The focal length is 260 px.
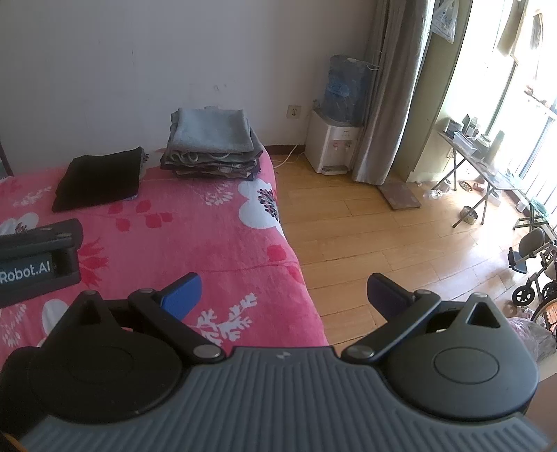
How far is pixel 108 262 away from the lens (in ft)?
1.562

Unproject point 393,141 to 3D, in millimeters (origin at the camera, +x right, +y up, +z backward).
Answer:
(627, 438, -1352)

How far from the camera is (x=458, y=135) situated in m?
1.238

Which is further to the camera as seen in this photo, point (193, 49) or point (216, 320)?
point (193, 49)

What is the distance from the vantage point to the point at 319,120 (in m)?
1.493

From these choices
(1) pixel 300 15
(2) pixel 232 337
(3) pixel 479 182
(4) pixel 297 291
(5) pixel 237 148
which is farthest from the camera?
(3) pixel 479 182

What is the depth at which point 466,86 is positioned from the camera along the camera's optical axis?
1169mm

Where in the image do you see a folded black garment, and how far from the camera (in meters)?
(99,179), 0.623 meters

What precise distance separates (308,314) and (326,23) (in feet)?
4.856

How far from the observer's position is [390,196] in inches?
60.96

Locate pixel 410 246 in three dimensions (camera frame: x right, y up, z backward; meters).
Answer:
(0.696, -0.157, -1.302)

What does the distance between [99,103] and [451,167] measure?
96.40 inches

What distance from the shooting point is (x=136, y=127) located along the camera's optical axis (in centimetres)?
134.7

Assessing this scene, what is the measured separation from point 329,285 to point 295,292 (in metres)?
0.625

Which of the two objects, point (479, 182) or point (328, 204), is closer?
point (328, 204)

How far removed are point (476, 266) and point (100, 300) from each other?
172.8cm

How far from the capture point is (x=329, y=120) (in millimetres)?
1440

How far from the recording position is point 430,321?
0.235ft
